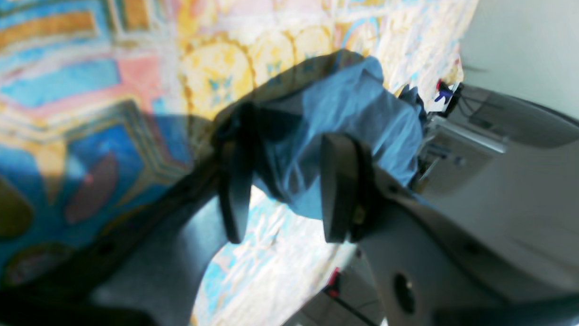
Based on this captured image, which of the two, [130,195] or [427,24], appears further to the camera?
[427,24]

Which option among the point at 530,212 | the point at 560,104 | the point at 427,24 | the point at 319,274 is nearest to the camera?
the point at 427,24

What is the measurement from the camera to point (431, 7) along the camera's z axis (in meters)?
0.247

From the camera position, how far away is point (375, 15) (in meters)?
0.149

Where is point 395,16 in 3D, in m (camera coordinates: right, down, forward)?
(0.073, -0.101, 0.177)

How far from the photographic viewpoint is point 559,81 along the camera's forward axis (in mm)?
670

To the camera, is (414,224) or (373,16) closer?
(414,224)

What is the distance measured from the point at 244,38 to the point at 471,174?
242.5 centimetres

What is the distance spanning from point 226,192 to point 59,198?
1.58 inches

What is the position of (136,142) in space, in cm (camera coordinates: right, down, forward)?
(-3.8, -0.5, 6.5)

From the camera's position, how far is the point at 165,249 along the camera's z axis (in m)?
0.065

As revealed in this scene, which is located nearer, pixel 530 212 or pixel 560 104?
pixel 560 104

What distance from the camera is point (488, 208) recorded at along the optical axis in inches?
77.05

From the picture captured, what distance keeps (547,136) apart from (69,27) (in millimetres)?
1625

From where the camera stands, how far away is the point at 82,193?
6.0cm

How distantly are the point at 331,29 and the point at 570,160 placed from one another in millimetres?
2656

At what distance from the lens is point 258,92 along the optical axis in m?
0.095

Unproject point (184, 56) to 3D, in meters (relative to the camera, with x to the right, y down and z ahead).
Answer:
(-0.026, -0.026, 0.065)

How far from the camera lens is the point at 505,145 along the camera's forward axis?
4.515 ft

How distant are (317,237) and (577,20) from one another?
2.371 ft

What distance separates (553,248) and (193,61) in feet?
8.869

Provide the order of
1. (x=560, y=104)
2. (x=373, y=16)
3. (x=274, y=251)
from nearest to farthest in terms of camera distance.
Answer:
(x=373, y=16) → (x=274, y=251) → (x=560, y=104)

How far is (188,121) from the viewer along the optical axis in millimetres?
74
